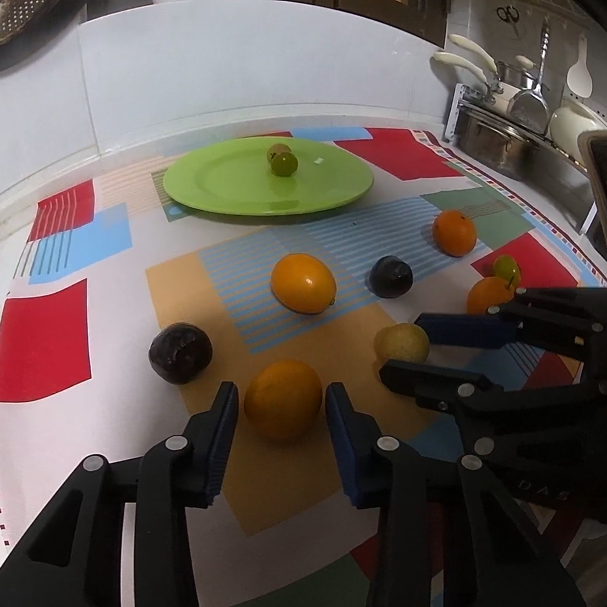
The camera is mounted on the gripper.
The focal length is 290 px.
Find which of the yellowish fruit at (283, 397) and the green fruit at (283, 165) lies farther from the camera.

the green fruit

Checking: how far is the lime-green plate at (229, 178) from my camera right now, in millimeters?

281 millimeters

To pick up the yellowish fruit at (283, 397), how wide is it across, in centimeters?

3.1 centimeters

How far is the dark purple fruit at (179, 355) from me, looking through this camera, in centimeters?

12.5 centimeters

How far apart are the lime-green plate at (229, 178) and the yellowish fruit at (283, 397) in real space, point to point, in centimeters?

25.8 centimeters

